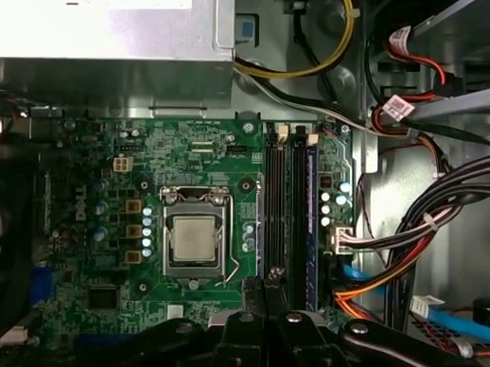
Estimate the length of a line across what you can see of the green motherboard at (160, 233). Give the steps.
True size ~ 21.0 cm
Endpoints: (45, 233), (334, 233)
Size in pixels = 334 - 45 = 289 px
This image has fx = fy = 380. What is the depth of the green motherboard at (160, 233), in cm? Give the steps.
Depth = focal length * true size / size in pixels = 380 * 21.0 / 289 = 27.6 cm
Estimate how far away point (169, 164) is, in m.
0.28
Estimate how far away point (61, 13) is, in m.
0.14
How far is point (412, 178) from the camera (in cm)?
30.0
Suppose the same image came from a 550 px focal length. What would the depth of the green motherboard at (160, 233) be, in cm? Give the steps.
Depth = focal length * true size / size in pixels = 550 * 21.0 / 289 = 40.0 cm
